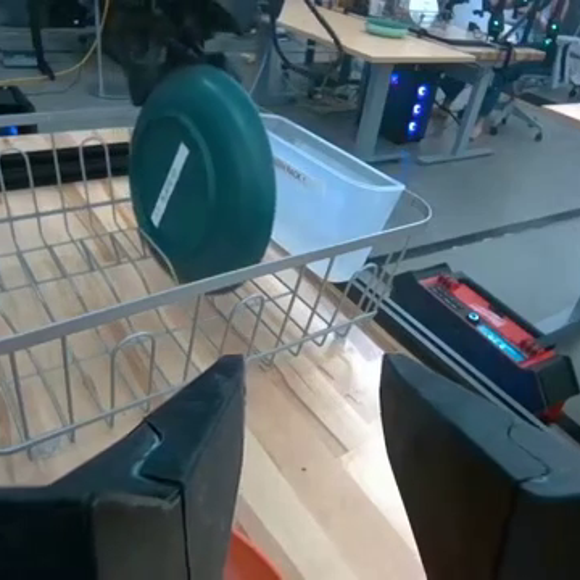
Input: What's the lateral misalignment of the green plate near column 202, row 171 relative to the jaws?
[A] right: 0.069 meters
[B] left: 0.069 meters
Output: [B]
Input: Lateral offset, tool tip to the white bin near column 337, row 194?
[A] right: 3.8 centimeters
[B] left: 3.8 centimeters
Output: [A]
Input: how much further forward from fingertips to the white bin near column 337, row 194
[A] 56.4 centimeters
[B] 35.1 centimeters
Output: [B]
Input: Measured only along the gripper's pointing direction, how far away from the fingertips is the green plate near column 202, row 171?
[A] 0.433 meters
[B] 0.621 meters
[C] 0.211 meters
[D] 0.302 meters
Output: [D]
